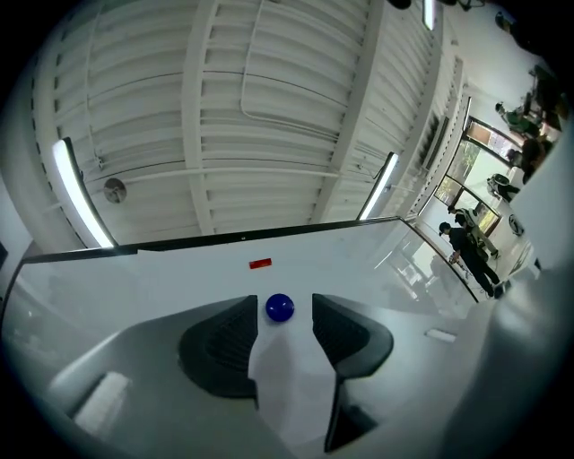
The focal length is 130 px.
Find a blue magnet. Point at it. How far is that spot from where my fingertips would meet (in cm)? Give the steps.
Where the fingertips would meet: pixel (295, 291), depth ≈ 11.0 cm
Blue magnet: pixel (279, 307), depth ≈ 12.5 cm
Forward = object depth - fingertip depth = 12.5 - 11.0 = 1.5 cm
Right of the fingertips ≈ -1.5 cm
Down from the fingertips ≈ 2.6 cm
Distance = √(forward² + right² + down²) = √(1.5² + (-1.5)² + 2.6²) = 3.4 cm
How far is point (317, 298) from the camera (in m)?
0.09
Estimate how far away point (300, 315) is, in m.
0.13
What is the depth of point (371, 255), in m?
0.23
